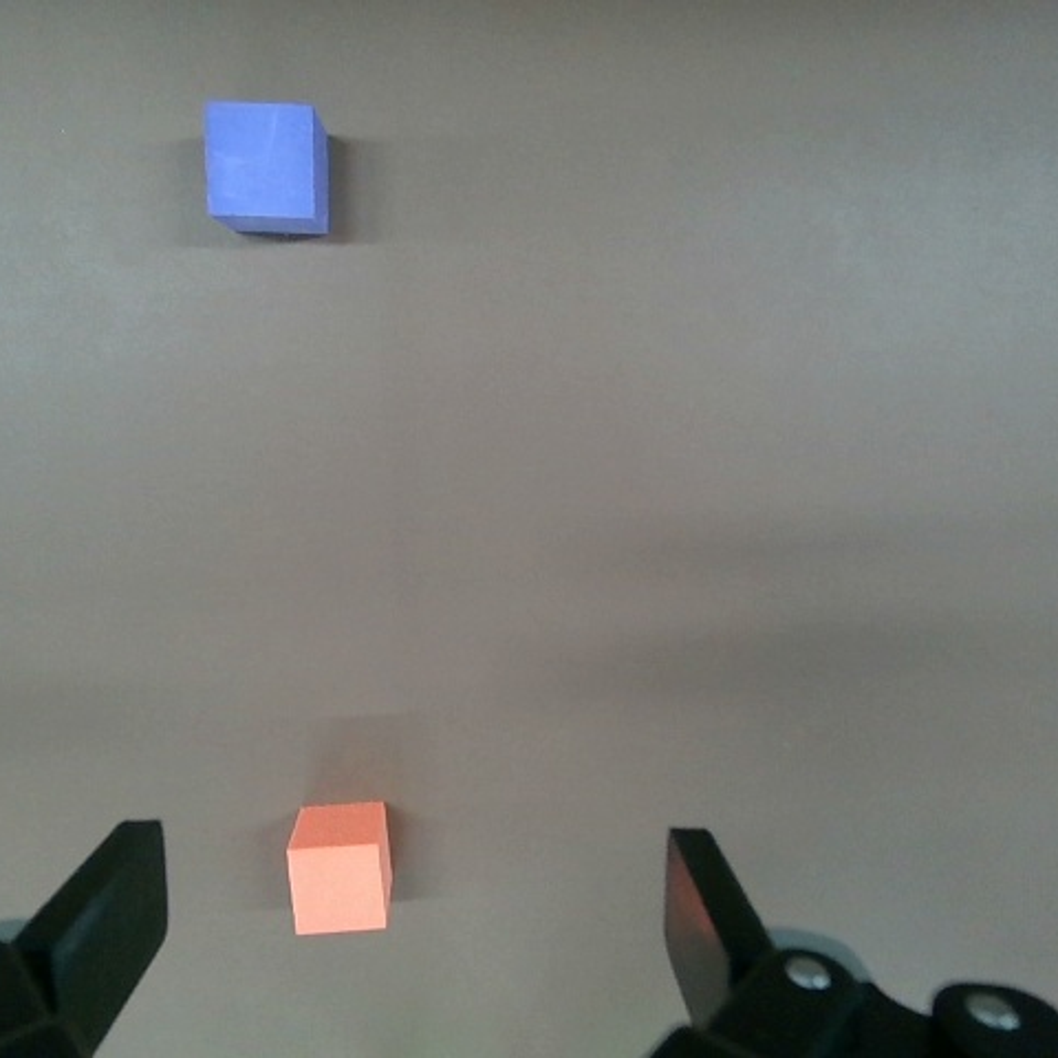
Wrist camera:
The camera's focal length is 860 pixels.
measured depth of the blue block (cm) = 47.0
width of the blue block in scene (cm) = 6.7
